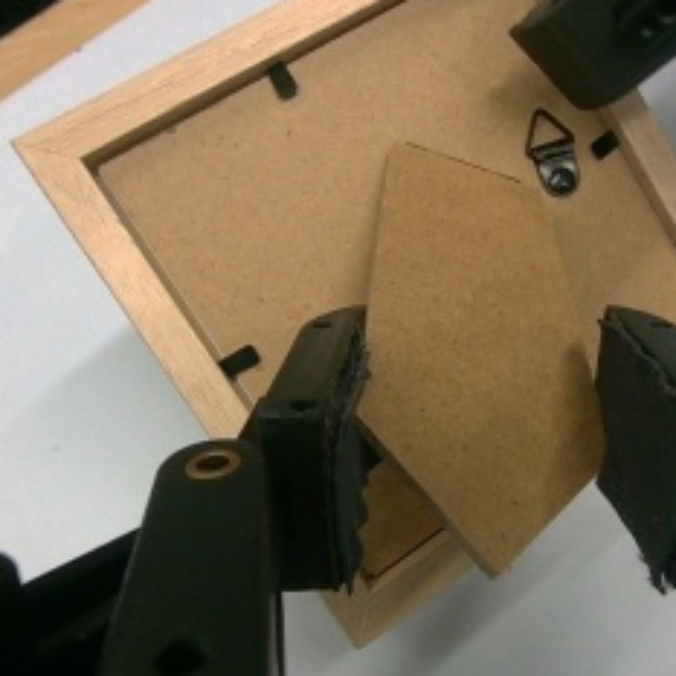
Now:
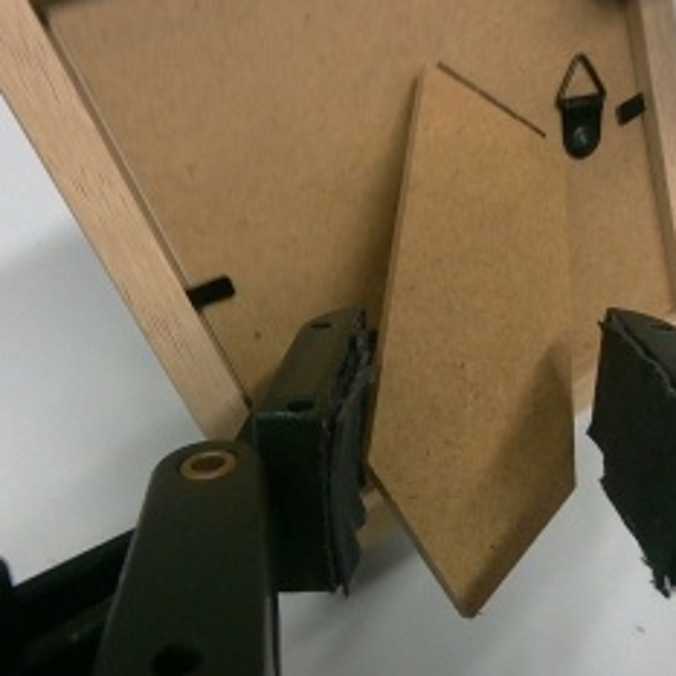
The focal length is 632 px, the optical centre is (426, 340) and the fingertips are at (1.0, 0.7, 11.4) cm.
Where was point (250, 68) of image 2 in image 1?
[249, 178]
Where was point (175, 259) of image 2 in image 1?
[207, 336]
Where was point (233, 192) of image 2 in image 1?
[248, 276]
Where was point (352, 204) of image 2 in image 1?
[351, 270]
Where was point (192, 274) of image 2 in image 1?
[223, 347]
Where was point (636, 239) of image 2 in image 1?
[650, 262]
